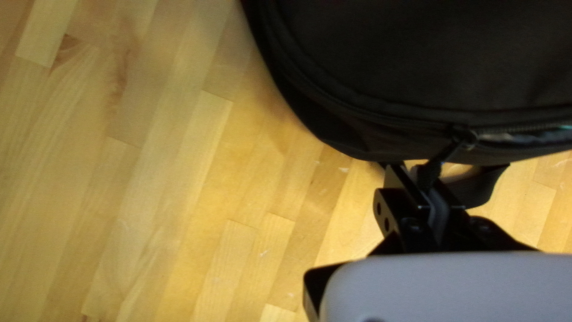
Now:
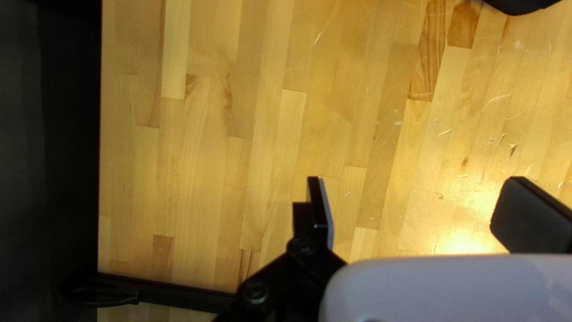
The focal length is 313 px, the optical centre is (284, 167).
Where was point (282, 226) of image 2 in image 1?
[157, 287]
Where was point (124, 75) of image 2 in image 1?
out of view
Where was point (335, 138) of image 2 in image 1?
[261, 171]
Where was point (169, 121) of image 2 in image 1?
[17, 93]
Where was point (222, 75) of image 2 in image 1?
[120, 50]
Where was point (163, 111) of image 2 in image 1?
[12, 77]
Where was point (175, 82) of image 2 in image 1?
[44, 41]
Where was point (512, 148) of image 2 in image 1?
hidden
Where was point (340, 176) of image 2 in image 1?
[257, 225]
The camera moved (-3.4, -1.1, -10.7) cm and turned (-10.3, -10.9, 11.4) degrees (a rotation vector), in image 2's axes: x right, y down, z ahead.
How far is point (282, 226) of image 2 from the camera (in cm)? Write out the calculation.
Same point in image 1: (157, 287)
Lens distortion: small
With the camera's turn undone = (157, 287) rotated by (10.3, 10.9, -11.4) degrees = (245, 237)
Parallax in x = 245 - 282 = -37 px
Pixels from centre = 245 - 284 = -39 px
Depth = (focal length * move right - pixels from centre * move ahead) / parallax = (313 * (-3.4) - (-39) * (-10.7)) / (-37) = (-1064.2 - 417.3) / (-37) = -1481.5 / (-37) = 40.0 cm
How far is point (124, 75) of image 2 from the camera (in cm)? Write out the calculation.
Same point in image 1: out of view, so can't triangulate
Depth by eye ≈ 37.0 cm
